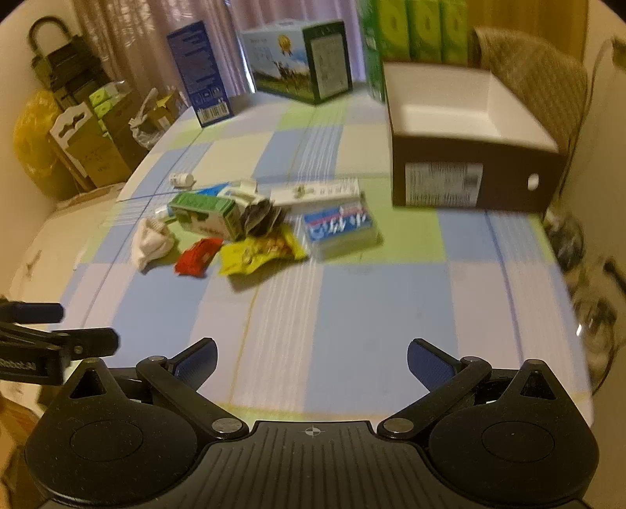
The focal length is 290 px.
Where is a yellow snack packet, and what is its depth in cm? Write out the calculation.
Location: (244, 257)
Edge pixels: (221, 261), (296, 240)
Span in pixels = √((296 − 221)² + (261 − 240)²) = 78 px
Actual span ≈ 10.3 cm
Distance = focal length × actual span ÷ span in pixels = 290 × 10.3 ÷ 78 = 38.3 cm
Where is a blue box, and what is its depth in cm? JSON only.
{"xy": [190, 45], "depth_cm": 47.5}
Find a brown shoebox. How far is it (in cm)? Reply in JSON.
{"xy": [466, 143], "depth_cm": 28.3}
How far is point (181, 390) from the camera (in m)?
0.070
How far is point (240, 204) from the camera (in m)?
0.393
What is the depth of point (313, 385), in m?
0.271
